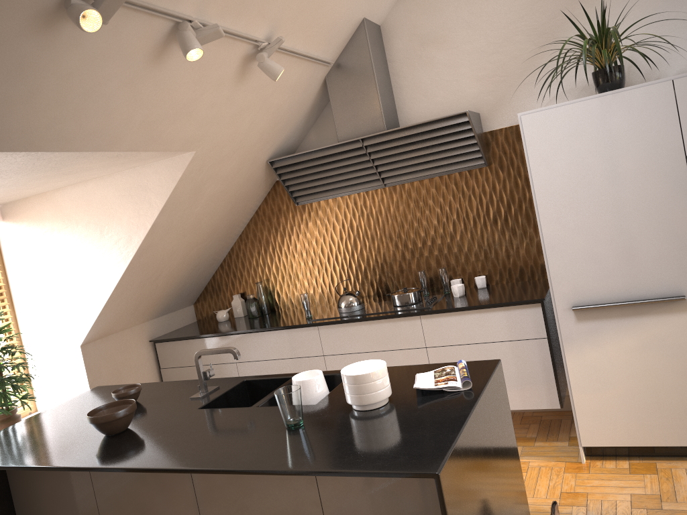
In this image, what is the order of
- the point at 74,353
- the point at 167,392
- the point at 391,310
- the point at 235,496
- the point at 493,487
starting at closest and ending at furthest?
the point at 493,487 → the point at 235,496 → the point at 167,392 → the point at 391,310 → the point at 74,353

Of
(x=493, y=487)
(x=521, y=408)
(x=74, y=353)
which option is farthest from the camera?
(x=74, y=353)

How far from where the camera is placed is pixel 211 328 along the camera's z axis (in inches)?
188

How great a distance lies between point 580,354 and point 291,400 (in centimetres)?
186

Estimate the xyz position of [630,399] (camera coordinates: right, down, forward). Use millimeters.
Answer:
(1550, 905, 3206)

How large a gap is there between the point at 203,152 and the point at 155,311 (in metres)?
1.74

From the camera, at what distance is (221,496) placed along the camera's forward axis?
244 centimetres

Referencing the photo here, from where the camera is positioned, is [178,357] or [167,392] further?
[178,357]

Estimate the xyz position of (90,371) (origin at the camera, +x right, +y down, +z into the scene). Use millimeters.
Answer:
(-1820, 1003, 4271)

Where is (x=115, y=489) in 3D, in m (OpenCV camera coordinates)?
(-1.03, 1.17, 2.69)

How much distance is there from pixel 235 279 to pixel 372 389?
3.09 metres

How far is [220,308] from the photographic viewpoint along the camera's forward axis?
17.2ft

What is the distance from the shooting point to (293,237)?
4.85 metres

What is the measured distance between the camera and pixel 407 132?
4.00 m

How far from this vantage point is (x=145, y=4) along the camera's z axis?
246 cm

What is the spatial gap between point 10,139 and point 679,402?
344 centimetres

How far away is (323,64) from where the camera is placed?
13.4ft

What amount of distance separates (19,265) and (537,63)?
3.95 meters

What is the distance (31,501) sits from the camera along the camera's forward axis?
9.68ft

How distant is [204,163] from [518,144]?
82.4 inches

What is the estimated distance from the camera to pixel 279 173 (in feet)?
14.8

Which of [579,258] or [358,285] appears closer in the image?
[579,258]

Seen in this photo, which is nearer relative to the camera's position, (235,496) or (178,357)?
(235,496)
